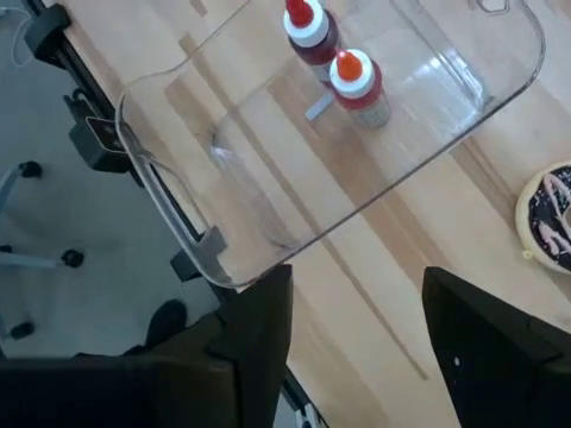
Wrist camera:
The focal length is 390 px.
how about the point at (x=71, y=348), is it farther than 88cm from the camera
yes
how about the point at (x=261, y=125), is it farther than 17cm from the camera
yes
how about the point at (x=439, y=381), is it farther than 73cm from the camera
no
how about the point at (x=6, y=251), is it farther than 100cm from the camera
yes
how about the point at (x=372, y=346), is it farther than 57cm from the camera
no
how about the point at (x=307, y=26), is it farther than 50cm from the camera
no
